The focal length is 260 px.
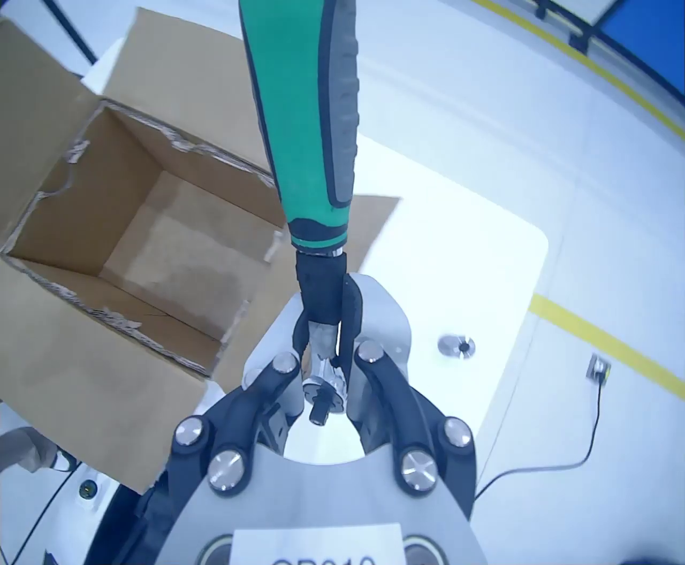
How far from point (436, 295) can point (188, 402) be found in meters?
0.39

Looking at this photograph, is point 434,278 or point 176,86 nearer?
point 176,86

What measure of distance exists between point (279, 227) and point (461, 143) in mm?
1237

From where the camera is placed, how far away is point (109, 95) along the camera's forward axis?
29.8 centimetres

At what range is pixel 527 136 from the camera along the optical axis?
1283mm

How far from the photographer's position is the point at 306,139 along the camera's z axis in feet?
0.22

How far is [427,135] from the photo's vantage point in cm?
124.8

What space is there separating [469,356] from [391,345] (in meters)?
0.40

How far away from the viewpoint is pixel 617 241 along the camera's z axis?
1.24 meters

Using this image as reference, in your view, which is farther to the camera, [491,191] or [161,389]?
[491,191]

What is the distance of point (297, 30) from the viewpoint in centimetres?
5.1

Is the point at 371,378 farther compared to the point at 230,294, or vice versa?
the point at 230,294

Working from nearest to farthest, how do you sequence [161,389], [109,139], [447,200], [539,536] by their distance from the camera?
[161,389] → [109,139] → [447,200] → [539,536]

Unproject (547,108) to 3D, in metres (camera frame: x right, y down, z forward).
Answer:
(1.162, -0.959, 1.317)

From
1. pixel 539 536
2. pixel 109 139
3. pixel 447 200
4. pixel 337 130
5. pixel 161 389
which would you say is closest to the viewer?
pixel 337 130

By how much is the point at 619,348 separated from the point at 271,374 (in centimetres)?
178.5

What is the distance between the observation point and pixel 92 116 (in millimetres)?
301

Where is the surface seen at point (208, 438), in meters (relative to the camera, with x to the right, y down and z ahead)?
(-0.033, 0.040, 0.066)

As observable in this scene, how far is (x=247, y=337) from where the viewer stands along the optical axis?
0.884 ft

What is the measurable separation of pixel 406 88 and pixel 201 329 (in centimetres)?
149.7

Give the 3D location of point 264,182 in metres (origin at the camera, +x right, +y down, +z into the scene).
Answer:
(-0.091, -0.123, 0.322)

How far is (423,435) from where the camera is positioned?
0.206 ft

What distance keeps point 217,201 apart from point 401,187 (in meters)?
0.33
